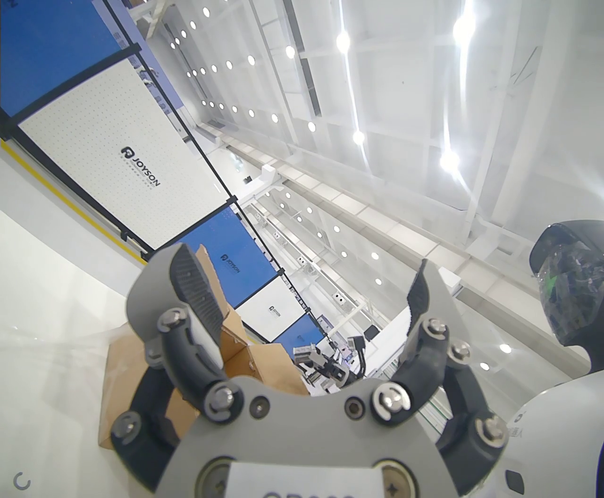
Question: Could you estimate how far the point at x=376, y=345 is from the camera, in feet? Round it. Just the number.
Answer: 23

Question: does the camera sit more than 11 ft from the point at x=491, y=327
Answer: yep

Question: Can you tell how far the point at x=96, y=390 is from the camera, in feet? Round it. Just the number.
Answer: 1

